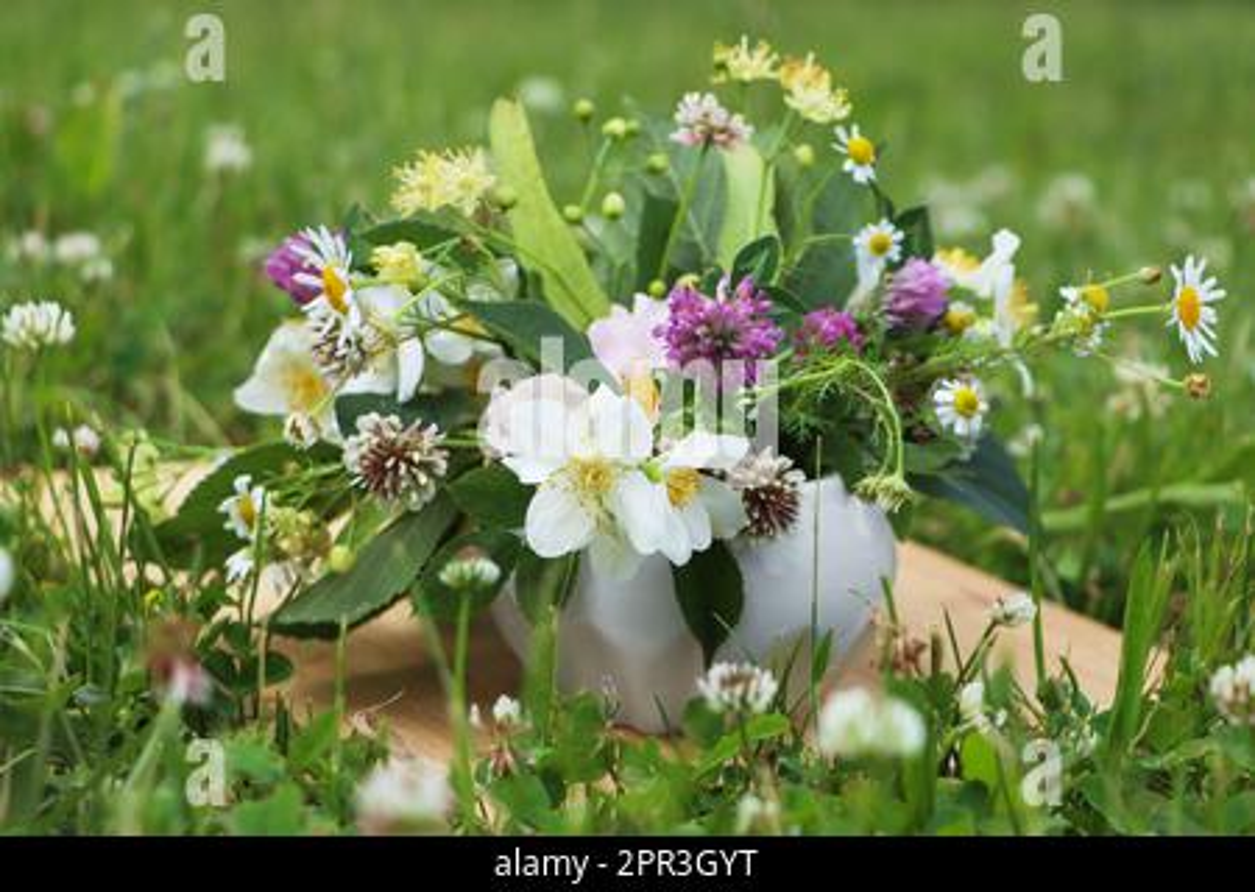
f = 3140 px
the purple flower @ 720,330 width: 2.7 centimeters
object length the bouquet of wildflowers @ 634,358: 27.7 centimeters
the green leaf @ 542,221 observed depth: 75.4 centimeters
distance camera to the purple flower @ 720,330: 69.2 centimeters
